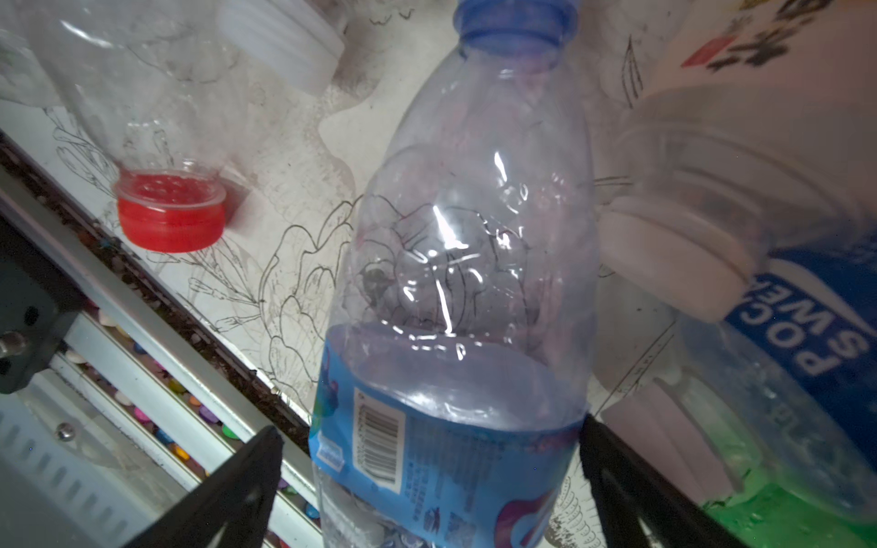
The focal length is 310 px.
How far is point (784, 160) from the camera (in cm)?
6.7
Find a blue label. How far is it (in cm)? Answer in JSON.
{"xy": [464, 484], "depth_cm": 9.2}
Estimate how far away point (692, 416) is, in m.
0.091
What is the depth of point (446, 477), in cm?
9.3
